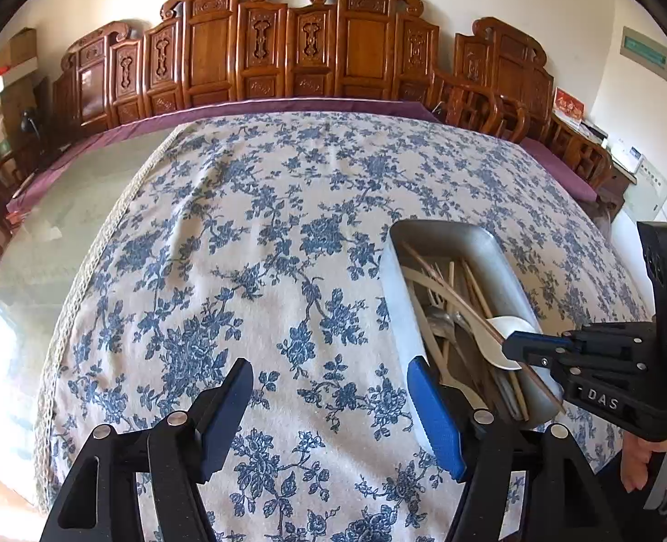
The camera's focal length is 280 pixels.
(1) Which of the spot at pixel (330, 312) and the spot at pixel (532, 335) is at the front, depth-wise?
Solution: the spot at pixel (532, 335)
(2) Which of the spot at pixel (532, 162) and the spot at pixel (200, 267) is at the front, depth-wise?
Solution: the spot at pixel (200, 267)
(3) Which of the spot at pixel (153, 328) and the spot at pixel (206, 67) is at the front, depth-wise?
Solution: the spot at pixel (153, 328)
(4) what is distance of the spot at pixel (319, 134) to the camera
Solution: 51.3cm
